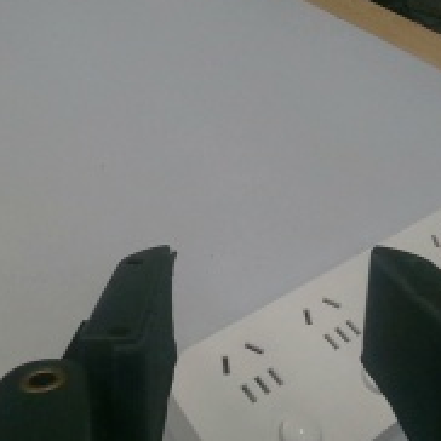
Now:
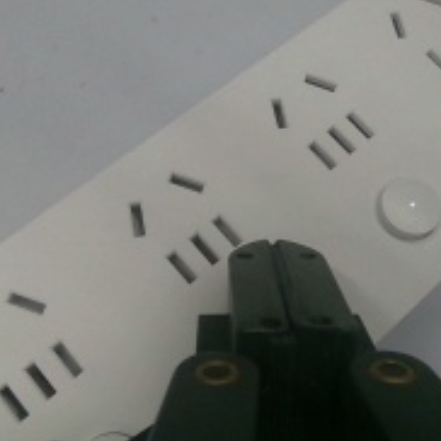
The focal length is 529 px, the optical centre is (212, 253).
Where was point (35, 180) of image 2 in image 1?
[230, 303]
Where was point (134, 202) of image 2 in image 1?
[306, 308]
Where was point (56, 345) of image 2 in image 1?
[270, 369]
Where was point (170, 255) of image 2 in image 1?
[325, 335]
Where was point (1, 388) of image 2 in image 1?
[244, 385]
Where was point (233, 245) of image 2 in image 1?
[357, 334]
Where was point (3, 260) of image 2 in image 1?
[243, 327]
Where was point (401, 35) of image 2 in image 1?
[437, 245]
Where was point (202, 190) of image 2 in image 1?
[339, 307]
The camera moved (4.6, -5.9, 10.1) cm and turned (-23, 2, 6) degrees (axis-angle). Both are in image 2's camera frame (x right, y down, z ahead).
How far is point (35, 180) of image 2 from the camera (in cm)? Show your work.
Match in image 1: (230, 303)
Lens distortion: small
With the camera's turn undone = (230, 303) rotated by (23, -2, -6) degrees = (205, 84)
Shift in x = 205 - 35 = 170 px
Pixels from centre = 205 - 212 = -7 px
Depth = (focal length * move right - pixels from centre * move ahead) / shift = (529 * 4.6 - (-7) * 10.1) / 170 = (2433.4 - (-70.7)) / 170 = 2504.1 / 170 = 14.7 cm
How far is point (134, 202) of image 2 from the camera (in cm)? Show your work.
Match in image 1: (306, 308)
Lens distortion: small
With the camera's turn undone = (306, 308) rotated by (23, -2, -6) degrees = (284, 81)
Shift in x = 284 - 134 = 150 px
Pixels from centre = 284 - 212 = 72 px
Depth = (focal length * move right - pixels from centre * move ahead) / shift = (529 * 4.6 - 72 * 10.1) / 150 = (2433.4 - 727.2) / 150 = 1706.2 / 150 = 11.4 cm
